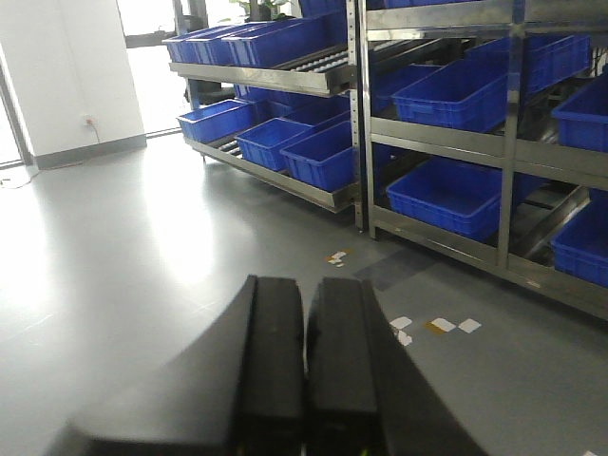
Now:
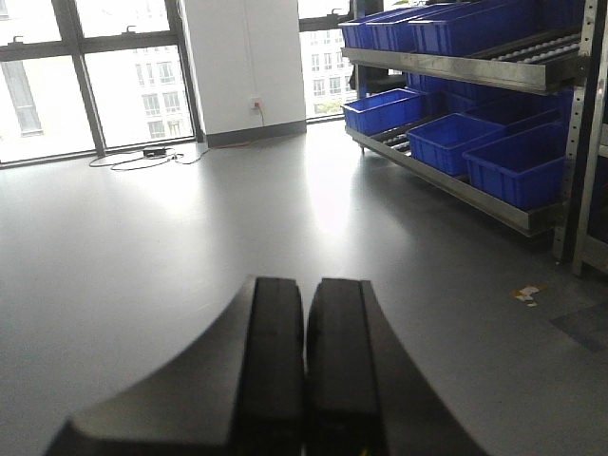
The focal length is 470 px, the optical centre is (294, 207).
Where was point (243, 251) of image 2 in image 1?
[86, 262]
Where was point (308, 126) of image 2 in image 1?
[148, 141]
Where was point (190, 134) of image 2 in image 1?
[17, 158]
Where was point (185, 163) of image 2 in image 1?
[13, 188]
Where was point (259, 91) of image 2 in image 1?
[91, 108]
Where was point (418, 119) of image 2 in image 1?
[248, 125]
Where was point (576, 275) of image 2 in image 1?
[373, 239]
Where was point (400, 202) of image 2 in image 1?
[237, 200]
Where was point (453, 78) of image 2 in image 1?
[265, 87]
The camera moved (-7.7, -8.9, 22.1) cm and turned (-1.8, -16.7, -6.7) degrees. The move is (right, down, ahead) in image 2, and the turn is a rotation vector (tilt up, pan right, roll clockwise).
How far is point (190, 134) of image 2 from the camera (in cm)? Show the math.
In image 1: (17, 158)
Lens distortion: small
Corrected for the turn = (17, 158) rotated by (1.8, 16.7, 6.7) degrees = (185, 128)
Shift in y = 128 - 134 = -6 px, too small to triangulate
Depth ~ 400.9 cm
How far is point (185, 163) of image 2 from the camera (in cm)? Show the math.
In image 1: (13, 188)
Lens distortion: small
Corrected for the turn = (13, 188) rotated by (1.8, 16.7, 6.7) degrees = (179, 155)
Shift in y = 155 - 163 = -8 px, too small to triangulate
Depth ~ 341.0 cm
